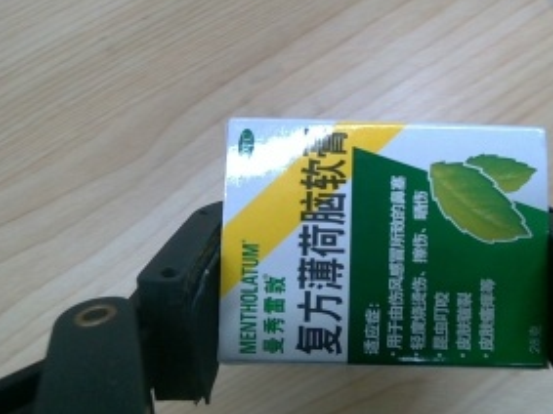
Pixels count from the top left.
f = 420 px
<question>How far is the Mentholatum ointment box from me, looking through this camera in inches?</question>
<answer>3.2 inches</answer>
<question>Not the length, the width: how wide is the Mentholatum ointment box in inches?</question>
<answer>2.5 inches</answer>
